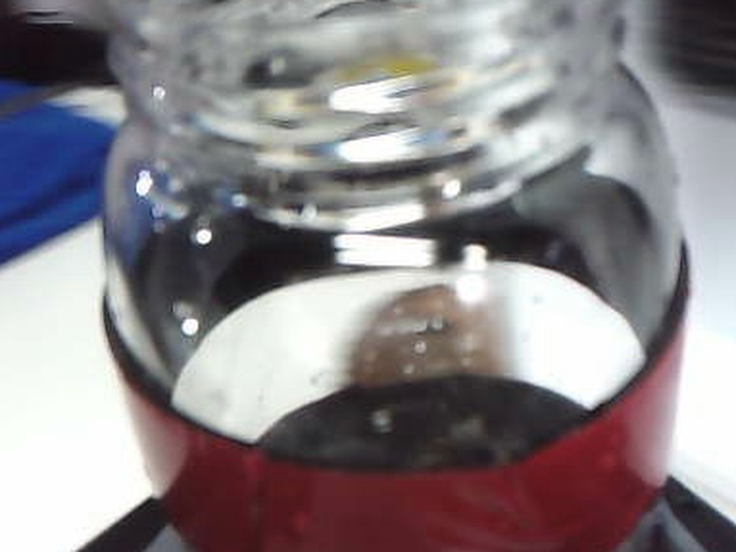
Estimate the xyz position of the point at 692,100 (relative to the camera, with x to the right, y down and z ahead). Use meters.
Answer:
(0.091, -0.049, 0.242)

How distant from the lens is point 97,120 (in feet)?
1.655

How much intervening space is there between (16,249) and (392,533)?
426 mm

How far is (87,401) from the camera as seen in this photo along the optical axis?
1.154 feet

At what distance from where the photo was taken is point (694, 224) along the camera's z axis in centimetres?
27.2

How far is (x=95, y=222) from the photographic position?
0.469 metres

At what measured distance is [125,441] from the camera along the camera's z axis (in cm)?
33.0

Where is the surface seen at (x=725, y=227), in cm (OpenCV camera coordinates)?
(11.0, -1.5, 26.5)

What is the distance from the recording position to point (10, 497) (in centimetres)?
31.5

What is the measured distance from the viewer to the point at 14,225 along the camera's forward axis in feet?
1.445

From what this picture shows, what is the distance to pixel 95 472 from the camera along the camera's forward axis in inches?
12.55

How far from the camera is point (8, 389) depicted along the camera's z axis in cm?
36.5

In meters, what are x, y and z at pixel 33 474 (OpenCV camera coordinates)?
(-0.120, 0.071, 0.323)
